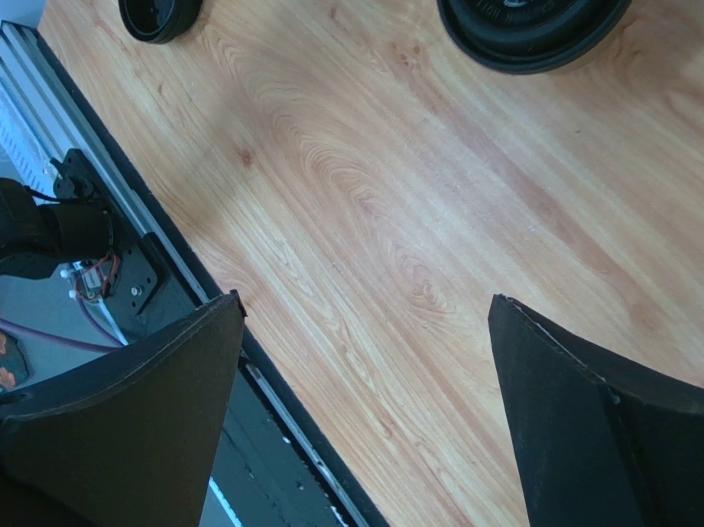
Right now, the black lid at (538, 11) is 0.15 metres from the gripper tips.
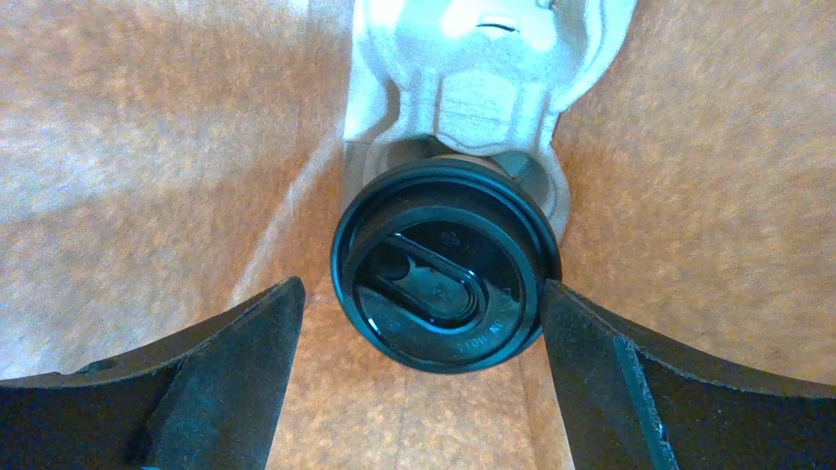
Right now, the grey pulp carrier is 0.14 metres from the gripper tips.
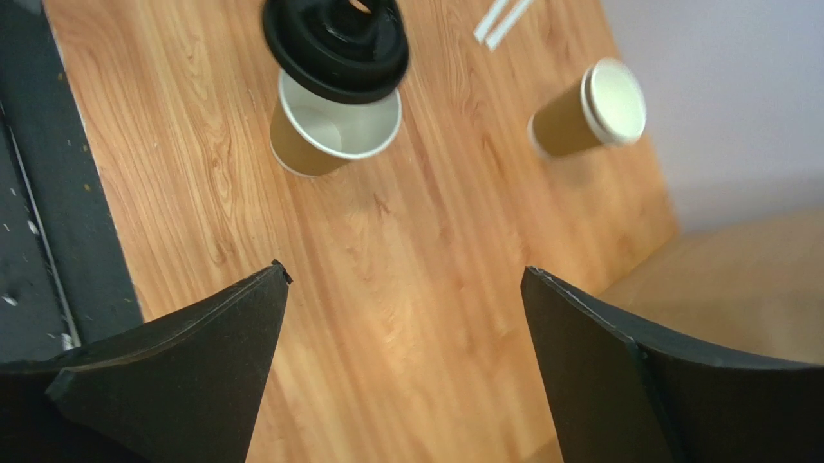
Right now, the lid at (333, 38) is 0.14 metres from the gripper tips.
